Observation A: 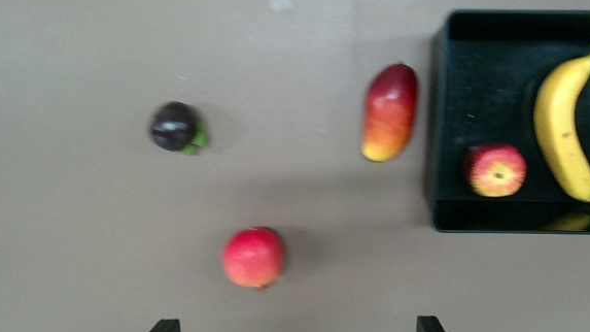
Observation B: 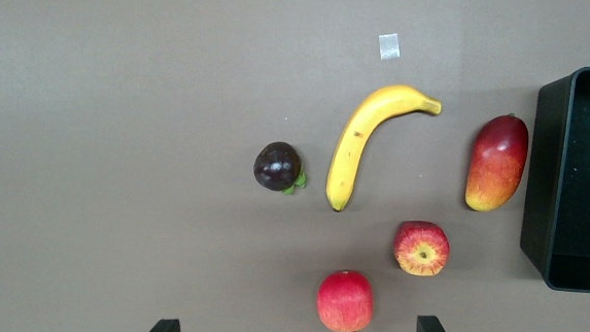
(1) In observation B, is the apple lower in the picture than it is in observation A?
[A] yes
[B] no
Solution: A
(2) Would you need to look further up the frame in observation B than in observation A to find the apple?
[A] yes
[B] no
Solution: B
